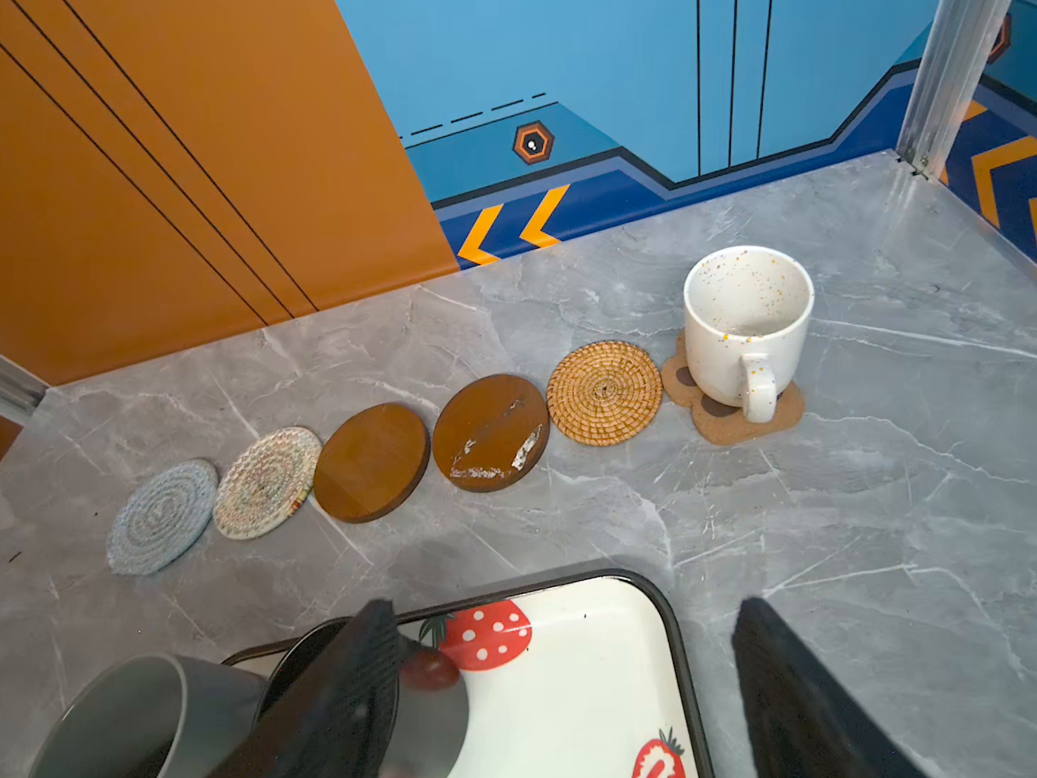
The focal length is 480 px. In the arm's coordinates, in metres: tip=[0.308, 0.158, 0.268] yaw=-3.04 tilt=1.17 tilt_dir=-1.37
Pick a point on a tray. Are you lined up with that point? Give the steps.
Tray: pixel (581, 690)
Going straight down, the gripper lands at: (666, 722)
Error right in the picture ≈ -0.052 m
Error up in the picture ≈ 0.016 m
Picture right, in the arm's axes = (cos(yaw), sin(yaw)) = (cos(-3.04), sin(-3.04)) = (-0.995, -0.101)
Picture up, in the arm's axes = (-sin(yaw), cos(yaw)) = (0.101, -0.995)
Move = error right × picture right + error up × picture up = -0.052 × (-0.995, -0.101) + 0.016 × (0.101, -0.995) = (0.053, -0.011) m
New position = tip + move = (0.308, 0.158) + (0.053, -0.011) = (0.361, 0.147) m
Distance to move = √(0.053² + (-0.011)²) = 0.054 m
Lined up (within 0.02 m)? 0.054 ≥ 0.02, so no
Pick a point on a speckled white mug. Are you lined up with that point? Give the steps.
Speckled white mug: pixel (746, 290)
Going straight down, the gripper lands at: (666, 722)
Error right in the picture ≈ 0.106 m
Error up in the picture ≈ 0.267 m
Picture right, in the arm's axes = (cos(yaw), sin(yaw)) = (cos(-3.04), sin(-3.04)) = (-0.995, -0.101)
Picture up, in the arm's axes = (-sin(yaw), cos(yaw)) = (0.101, -0.995)
Move = error right × picture right + error up × picture up = 0.106 × (-0.995, -0.101) + 0.267 × (0.101, -0.995) = (-0.079, -0.276) m
New position = tip + move = (0.308, 0.158) + (-0.079, -0.276) = (0.229, -0.118) m
Distance to move = √((-0.079)² + (-0.276)²) = 0.287 m
Lined up (within 0.02 m)? 0.287 ≥ 0.02, so no
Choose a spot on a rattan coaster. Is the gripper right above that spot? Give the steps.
Rattan coaster: pixel (605, 393)
Going straight down, the gripper lands at: (666, 722)
Error right in the picture ≈ -0.026 m
Error up in the picture ≈ 0.229 m
Picture right, in the arm's axes = (cos(yaw), sin(yaw)) = (cos(-3.04), sin(-3.04)) = (-0.995, -0.101)
Picture up, in the arm's axes = (-sin(yaw), cos(yaw)) = (0.101, -0.995)
Move = error right × picture right + error up × picture up = -0.026 × (-0.995, -0.101) + 0.229 × (0.101, -0.995) = (0.049, -0.225) m
New position = tip + move = (0.308, 0.158) + (0.049, -0.225) = (0.357, -0.067) m
Distance to move = √(0.049² + (-0.225)²) = 0.230 m
Lined up (within 0.02 m)? 0.230 ≥ 0.02, so no
